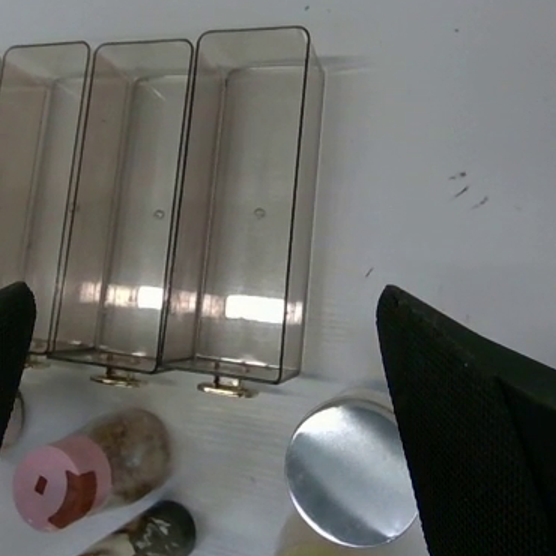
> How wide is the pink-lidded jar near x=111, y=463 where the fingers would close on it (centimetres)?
4.8
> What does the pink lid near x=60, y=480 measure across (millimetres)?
55
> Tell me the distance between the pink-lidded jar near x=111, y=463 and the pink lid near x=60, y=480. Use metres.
0.040
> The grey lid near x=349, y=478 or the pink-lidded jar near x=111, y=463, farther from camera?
pink-lidded jar
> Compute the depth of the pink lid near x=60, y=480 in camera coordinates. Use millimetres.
328
